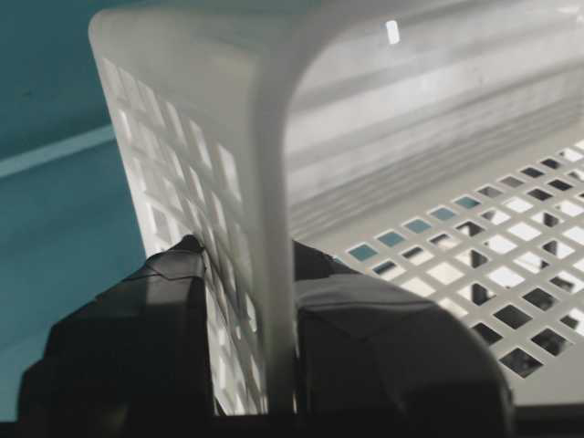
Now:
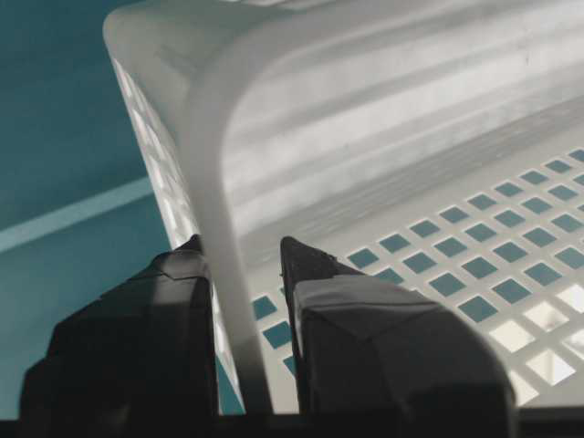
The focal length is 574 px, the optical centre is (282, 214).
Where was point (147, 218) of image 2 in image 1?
[27, 192]
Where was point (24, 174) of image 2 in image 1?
out of view
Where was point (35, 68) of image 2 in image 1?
out of view
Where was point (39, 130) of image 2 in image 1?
out of view
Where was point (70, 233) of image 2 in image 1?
out of view
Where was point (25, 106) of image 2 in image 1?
out of view
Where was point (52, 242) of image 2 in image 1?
out of view
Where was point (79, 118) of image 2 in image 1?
out of view
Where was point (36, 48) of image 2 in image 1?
out of view
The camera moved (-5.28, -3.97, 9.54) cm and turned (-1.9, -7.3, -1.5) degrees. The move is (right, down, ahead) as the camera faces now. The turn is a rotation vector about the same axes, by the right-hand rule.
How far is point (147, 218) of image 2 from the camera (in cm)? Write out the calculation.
Match in image 1: (27, 192)
Lens distortion: small
Corrected for the turn = (27, 192) rotated by (1.9, 7.3, 1.5) degrees = (111, 169)
Disparity in y = 169 − 218 = -49 px
Pixels from centre = 169 − 214 = -45 px
Depth = (focal length × move down − pixels from centre × move ahead) / disparity = (574 × (-3.97) − (-45) × 9.54) / (-49) = (-2278.78 − (-429.3)) / (-49) = -1849.48 / (-49) = 37.7 cm
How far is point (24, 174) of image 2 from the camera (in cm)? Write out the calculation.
Match in image 1: out of view, so can't triangulate
Depth ≈ 34.3 cm
